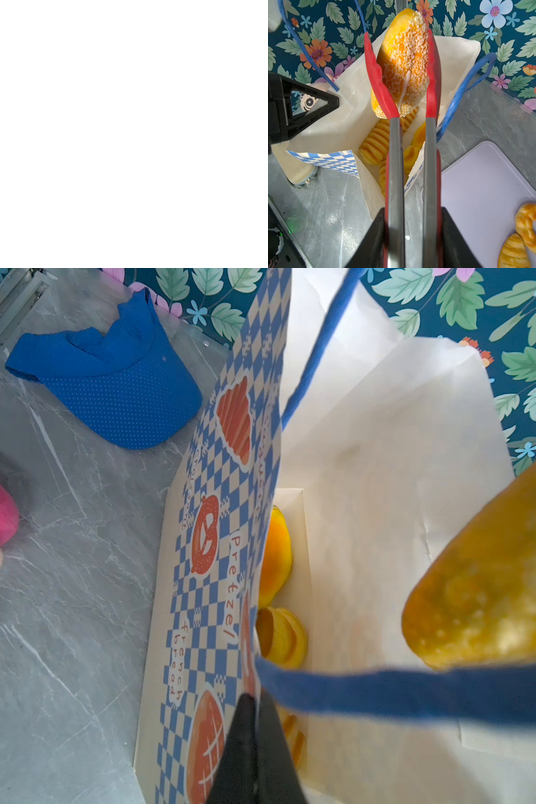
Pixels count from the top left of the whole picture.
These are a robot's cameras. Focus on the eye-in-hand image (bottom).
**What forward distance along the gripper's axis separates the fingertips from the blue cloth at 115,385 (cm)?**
33

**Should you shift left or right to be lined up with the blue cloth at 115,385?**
left

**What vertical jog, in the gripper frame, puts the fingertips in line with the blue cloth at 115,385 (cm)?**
8 up

